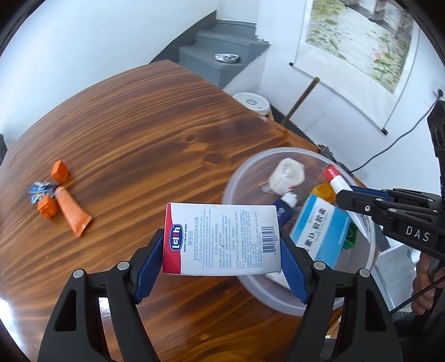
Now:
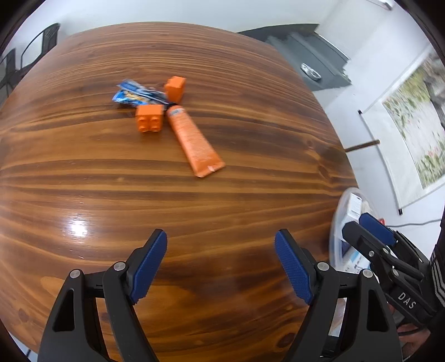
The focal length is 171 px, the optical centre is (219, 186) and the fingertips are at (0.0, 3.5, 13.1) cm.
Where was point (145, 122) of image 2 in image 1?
[45, 212]
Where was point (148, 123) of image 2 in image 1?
[46, 211]
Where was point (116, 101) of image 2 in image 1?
[33, 203]
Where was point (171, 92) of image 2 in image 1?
[56, 177]
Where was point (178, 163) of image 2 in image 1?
[68, 231]
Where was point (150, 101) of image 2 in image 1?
[45, 193]
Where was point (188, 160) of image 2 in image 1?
[71, 226]
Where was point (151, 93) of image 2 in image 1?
[45, 186]
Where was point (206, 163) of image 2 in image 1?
[79, 223]
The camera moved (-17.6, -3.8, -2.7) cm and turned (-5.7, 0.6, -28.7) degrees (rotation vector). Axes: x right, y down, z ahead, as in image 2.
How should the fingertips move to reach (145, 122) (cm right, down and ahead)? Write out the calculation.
Match in image 1: (45, 212)
Lens distortion: too large to triangulate
Estimated depth ≈ 18.5 cm
Right of the camera ≈ -9.0 cm
Down from the camera ≈ -7.8 cm
Offset = (right, down, depth) - fingertips = (-9.0, -7.8, 18.5) - (0.0, 3.5, 13.1) = (-9.0, -11.3, 5.4) cm
Between the fingers? no
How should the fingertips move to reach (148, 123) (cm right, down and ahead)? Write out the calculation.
Match in image 1: (46, 211)
Lens distortion: too large to triangulate
Estimated depth ≈ 18.8 cm
Right of the camera ≈ -8.8 cm
Down from the camera ≈ -7.8 cm
Offset = (right, down, depth) - fingertips = (-8.8, -7.8, 18.8) - (0.0, 3.5, 13.1) = (-8.8, -11.3, 5.7) cm
Between the fingers? no
